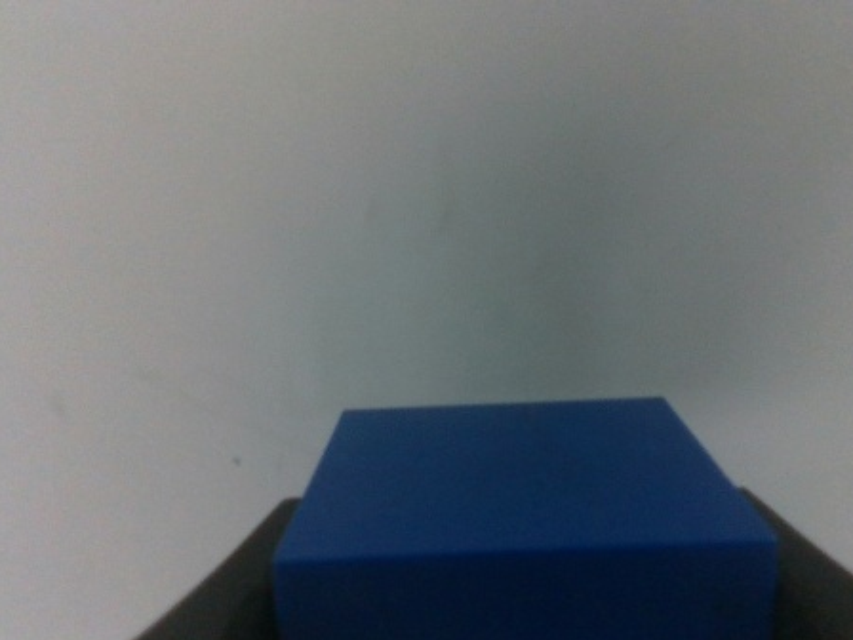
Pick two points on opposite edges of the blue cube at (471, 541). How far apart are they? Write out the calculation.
True size ≈ 5.4 cm
Opposite edges: (282, 541), (773, 541)
Size in pixels = 773 − 282 = 491 px
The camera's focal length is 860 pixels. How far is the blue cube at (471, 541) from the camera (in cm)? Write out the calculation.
Depth = focal length × true size / size in pixels = 860 × 5.4 / 491 = 9.5 cm
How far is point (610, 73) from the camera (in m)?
0.15
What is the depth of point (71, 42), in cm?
15.0
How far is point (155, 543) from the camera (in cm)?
17.3
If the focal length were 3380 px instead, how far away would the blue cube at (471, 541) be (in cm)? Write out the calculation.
Depth = focal length × true size / size in pixels = 3380 × 5.4 / 491 = 37.2 cm
